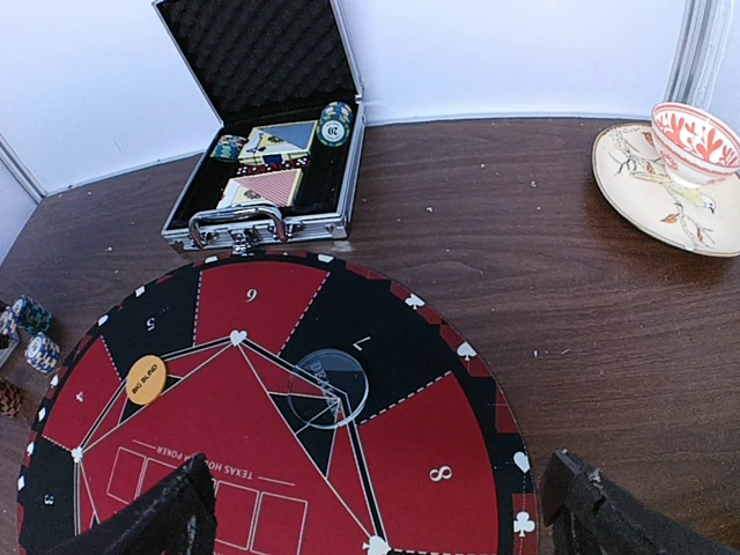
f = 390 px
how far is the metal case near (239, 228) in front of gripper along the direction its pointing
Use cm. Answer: I'd say 29 centimetres.
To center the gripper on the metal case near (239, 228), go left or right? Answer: For the metal case near (239, 228), it's left.
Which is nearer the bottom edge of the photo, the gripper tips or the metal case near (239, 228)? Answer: The gripper tips are closer to the bottom edge than the metal case near (239, 228).
